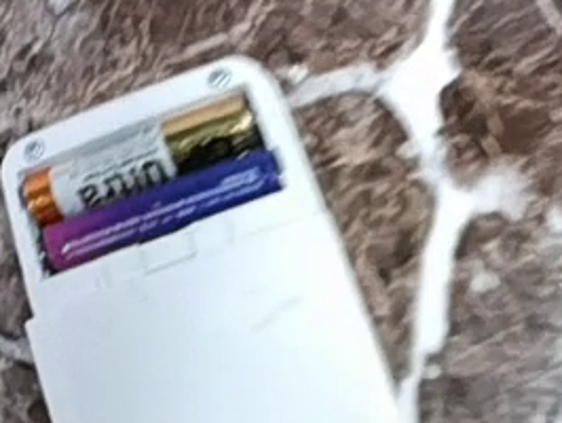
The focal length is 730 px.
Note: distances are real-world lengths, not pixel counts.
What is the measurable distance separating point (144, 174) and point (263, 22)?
44 millimetres

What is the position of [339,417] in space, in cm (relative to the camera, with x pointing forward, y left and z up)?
(10.7, -0.9, -3.1)

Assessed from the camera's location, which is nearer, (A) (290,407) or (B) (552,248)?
(A) (290,407)

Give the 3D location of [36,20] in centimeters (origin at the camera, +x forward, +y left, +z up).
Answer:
(15.3, 5.4, 4.4)

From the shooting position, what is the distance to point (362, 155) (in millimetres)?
137

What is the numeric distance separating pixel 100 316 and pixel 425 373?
0.057 m

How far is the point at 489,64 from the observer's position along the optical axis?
5.54 inches

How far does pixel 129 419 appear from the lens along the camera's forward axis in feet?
0.362

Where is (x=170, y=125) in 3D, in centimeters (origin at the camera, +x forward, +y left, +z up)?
(12.8, 2.0, 1.5)

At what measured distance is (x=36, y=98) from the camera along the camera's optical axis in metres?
0.147

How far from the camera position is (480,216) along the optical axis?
0.132 metres

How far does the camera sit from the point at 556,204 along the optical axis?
0.131m

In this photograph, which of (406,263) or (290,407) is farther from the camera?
(406,263)

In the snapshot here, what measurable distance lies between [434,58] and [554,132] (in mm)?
28

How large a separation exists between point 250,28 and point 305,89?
18 millimetres

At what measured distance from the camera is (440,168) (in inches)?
5.32

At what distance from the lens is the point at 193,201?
12.2 cm

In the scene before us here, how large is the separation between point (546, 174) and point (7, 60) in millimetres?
115

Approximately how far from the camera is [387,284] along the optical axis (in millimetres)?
130
